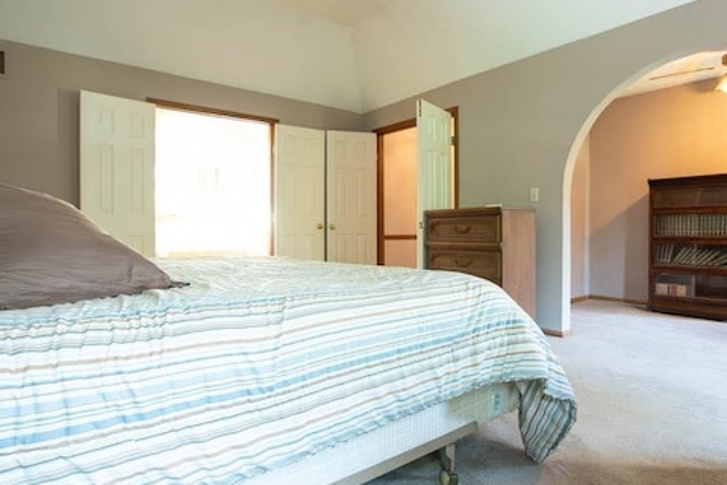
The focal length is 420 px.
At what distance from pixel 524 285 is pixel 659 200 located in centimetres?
258

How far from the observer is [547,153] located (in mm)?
3581

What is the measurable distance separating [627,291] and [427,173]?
3466 mm

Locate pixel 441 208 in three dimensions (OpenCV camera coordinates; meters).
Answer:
(0.77, -0.34, 4.12)

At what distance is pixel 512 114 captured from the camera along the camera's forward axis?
12.4 feet

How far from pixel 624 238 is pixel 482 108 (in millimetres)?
2912

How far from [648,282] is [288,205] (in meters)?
4.24

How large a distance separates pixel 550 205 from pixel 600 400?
1821 millimetres

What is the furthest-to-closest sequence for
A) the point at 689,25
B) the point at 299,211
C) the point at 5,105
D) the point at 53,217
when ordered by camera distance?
the point at 299,211, the point at 5,105, the point at 689,25, the point at 53,217

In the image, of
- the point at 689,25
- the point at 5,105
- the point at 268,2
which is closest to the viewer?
the point at 689,25

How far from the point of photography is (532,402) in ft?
5.26

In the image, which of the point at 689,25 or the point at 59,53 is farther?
the point at 59,53

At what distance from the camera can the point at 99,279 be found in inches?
41.3

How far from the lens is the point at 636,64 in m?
3.02

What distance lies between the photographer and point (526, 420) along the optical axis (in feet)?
5.34

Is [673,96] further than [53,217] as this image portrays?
Yes

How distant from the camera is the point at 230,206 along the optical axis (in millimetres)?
6270

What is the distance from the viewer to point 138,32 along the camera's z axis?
369 centimetres

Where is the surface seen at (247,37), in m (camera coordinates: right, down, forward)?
(-1.14, -2.04, 4.14)

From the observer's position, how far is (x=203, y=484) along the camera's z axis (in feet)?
2.97

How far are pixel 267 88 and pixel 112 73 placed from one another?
1.46 metres

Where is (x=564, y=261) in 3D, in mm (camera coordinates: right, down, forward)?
(1718, 157, 3572)

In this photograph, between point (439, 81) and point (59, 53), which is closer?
point (59, 53)
